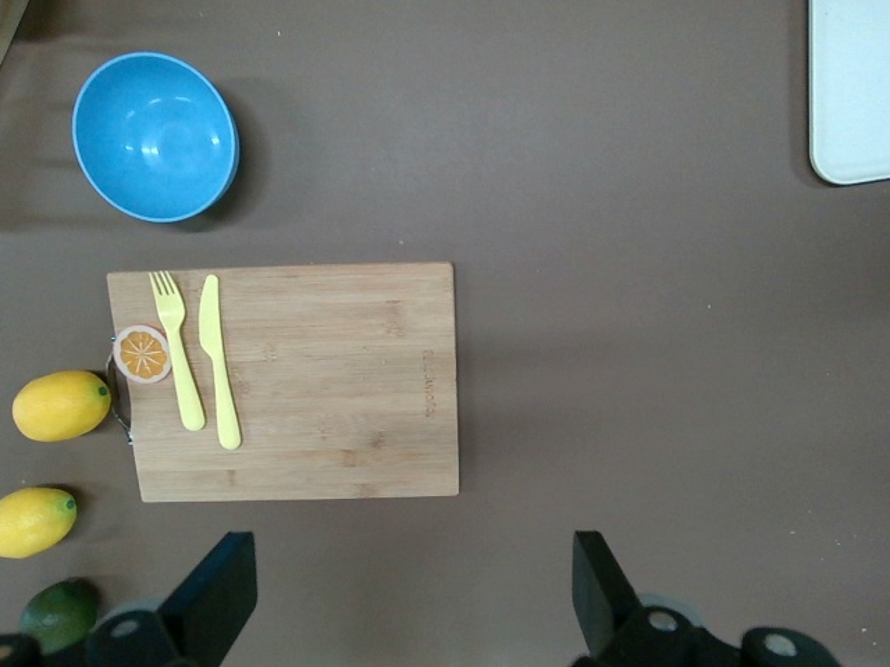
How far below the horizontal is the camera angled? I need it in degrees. 79°.
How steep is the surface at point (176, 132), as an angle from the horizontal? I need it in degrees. 7°.
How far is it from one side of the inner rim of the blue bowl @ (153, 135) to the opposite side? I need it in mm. 126 mm.
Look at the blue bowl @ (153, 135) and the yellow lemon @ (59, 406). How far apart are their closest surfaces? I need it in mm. 162 mm.
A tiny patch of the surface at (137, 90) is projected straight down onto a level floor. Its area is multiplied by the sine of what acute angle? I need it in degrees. 37°.
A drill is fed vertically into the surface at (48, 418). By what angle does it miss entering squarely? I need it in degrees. 10°.
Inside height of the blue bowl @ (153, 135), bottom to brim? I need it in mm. 45 mm.
